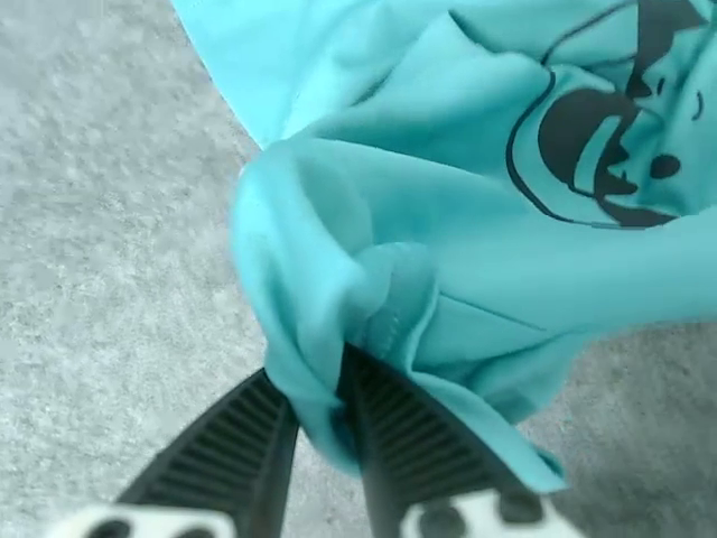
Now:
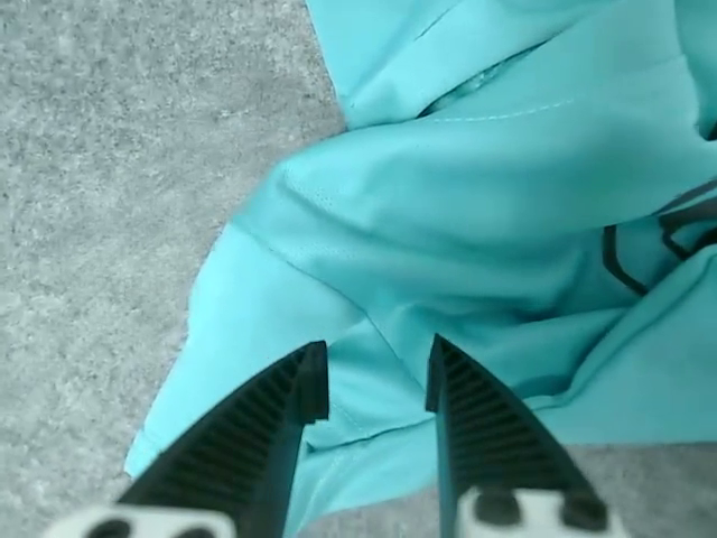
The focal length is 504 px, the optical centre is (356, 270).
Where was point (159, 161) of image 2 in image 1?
[155, 234]
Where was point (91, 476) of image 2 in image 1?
hidden
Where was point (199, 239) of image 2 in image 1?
[198, 279]
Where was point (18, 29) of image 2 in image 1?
[35, 170]
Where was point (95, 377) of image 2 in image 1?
[155, 397]
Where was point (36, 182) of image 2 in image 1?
[77, 271]
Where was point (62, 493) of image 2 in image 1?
hidden
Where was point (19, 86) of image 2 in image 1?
[47, 209]
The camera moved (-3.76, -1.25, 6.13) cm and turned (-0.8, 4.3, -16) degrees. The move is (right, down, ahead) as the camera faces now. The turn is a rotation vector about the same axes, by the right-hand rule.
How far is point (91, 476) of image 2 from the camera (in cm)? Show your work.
Same point in image 1: hidden, so can't triangulate
Depth by eye ≈ 19.7 cm
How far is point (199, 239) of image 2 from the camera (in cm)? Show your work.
Same point in image 1: (198, 279)
Lens distortion: small
With the camera's turn undone = (198, 279) rotated by (0.8, -4.3, 16) degrees = (161, 222)
Disparity in x = 161 - 199 = -38 px
Pixels from centre = 161 - 356 = -195 px
Depth = (focal length * move right - pixels from centre * move ahead) / disparity = (504 * (-3.76) - (-195) * 6.13) / (-38) = (-1895.04 - (-1195.35)) / (-38) = -699.69 / (-38) = 18.4 cm
